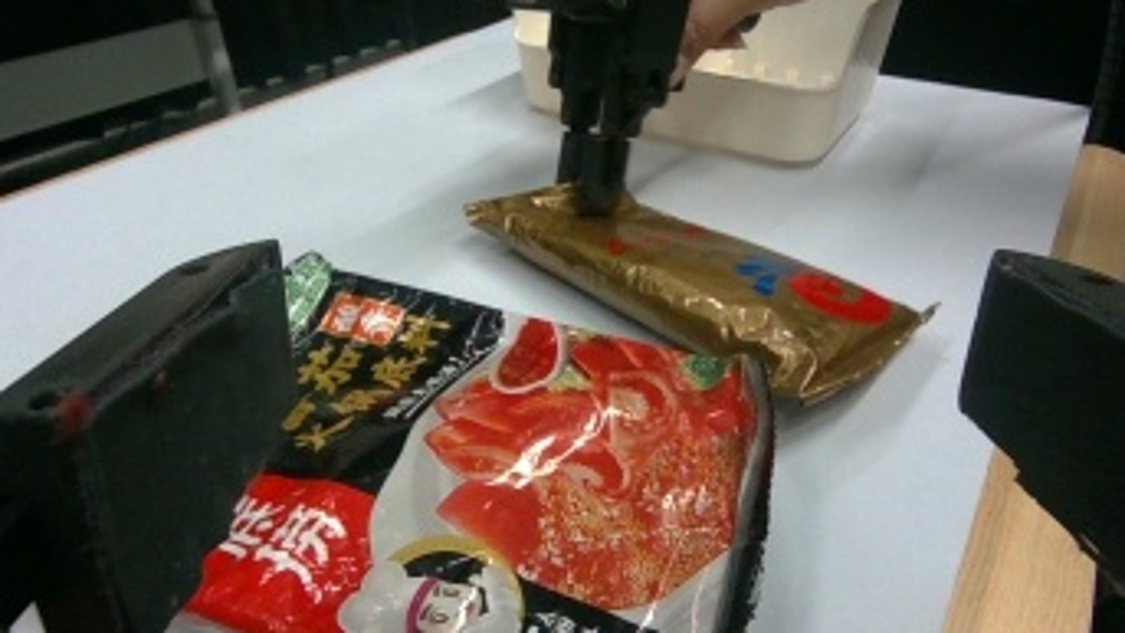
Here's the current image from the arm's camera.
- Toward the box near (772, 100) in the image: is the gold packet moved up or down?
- up
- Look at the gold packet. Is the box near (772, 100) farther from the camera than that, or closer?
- farther
